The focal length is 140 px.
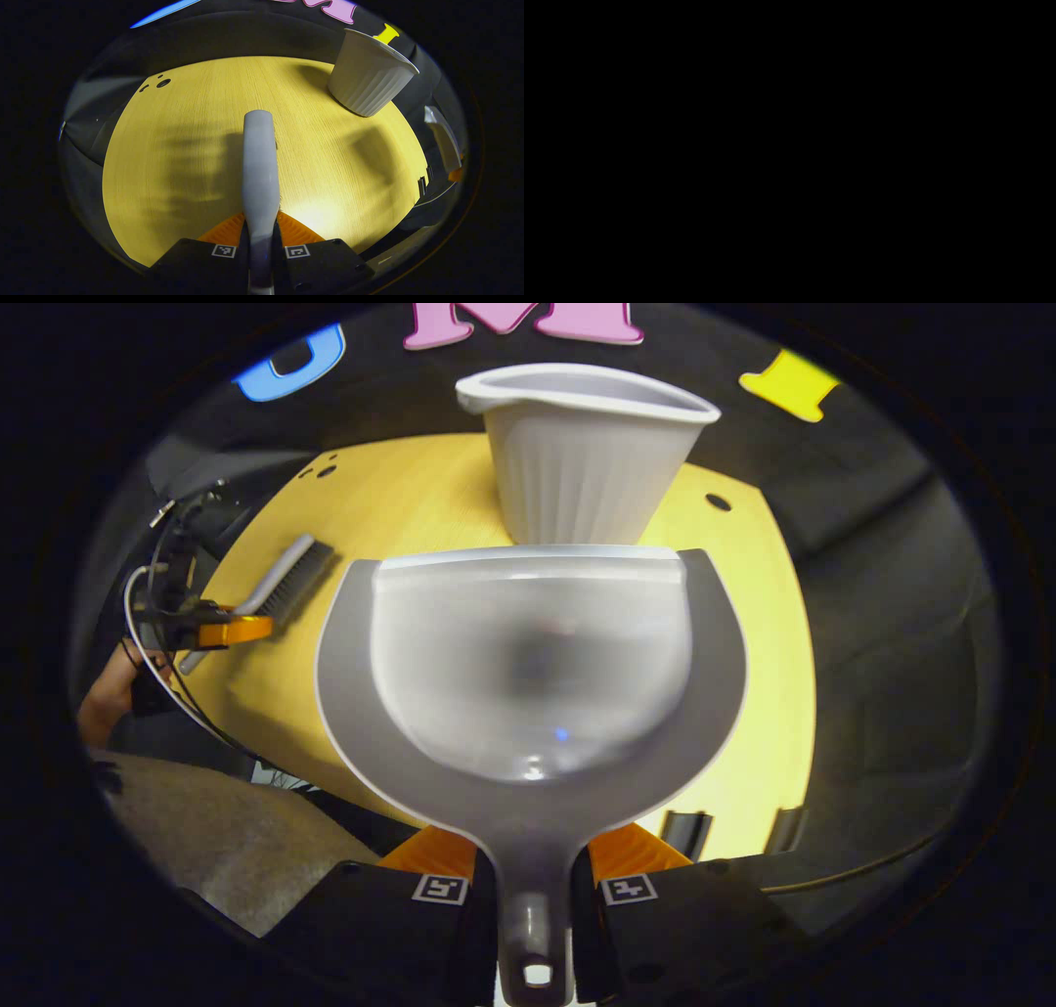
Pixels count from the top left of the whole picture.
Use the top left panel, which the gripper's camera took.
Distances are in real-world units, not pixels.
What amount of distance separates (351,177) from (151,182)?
1.341ft

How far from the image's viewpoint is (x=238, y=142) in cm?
24.7

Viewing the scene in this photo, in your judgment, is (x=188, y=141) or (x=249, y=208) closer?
(x=249, y=208)

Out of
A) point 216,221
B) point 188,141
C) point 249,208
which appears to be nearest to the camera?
point 249,208

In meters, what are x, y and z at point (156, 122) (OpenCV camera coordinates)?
(-0.261, -0.072, 0.254)

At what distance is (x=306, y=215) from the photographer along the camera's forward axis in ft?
0.643

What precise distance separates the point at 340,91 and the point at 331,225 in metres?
0.393

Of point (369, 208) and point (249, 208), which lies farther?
point (369, 208)

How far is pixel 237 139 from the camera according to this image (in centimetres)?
25.0

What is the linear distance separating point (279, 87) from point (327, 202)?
0.345 m

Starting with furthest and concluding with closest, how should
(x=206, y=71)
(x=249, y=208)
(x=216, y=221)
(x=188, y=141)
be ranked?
(x=206, y=71), (x=188, y=141), (x=216, y=221), (x=249, y=208)

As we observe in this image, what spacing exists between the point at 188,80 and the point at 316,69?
0.495m

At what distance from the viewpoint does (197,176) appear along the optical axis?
209 millimetres

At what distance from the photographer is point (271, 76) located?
0.375 m

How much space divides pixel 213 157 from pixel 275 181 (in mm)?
141

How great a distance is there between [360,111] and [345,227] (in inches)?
14.13

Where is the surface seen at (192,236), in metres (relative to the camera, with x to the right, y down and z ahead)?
(-0.114, 0.165, 0.156)

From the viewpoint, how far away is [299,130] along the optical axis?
0.929 ft

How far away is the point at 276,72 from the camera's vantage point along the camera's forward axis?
390 millimetres

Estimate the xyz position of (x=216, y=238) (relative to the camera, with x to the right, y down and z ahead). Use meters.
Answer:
(-0.038, 0.084, 0.083)

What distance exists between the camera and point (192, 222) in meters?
0.169

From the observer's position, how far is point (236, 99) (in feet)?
0.994

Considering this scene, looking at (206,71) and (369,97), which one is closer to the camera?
(369,97)
